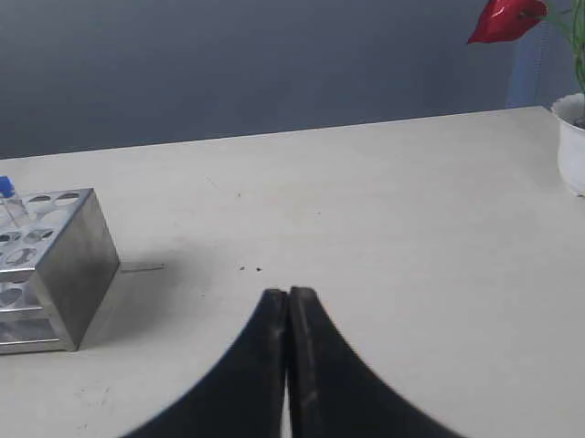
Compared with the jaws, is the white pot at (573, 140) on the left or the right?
Right
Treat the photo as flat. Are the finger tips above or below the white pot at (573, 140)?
Below
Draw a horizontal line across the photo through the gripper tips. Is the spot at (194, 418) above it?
No
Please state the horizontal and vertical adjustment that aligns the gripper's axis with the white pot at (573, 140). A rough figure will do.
Right 0.29 m and down 0.03 m
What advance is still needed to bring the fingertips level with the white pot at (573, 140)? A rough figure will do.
~0.34 m
